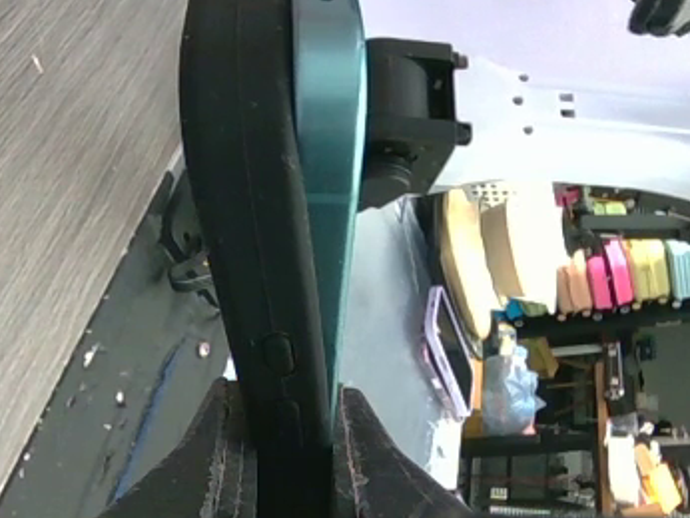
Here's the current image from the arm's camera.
How far does pixel (324, 295) lie from the point of view of this shot? Report lengths in centimetres. Just the number.
9
What's the additional depth of pixel (517, 38) compared with pixel (82, 273)? Report lengths in centimetres. Just the number.
36
What is the distance between pixel (82, 273) and pixel (517, 38), measured point to point? Report lengths in centimetres. Just the number.
50
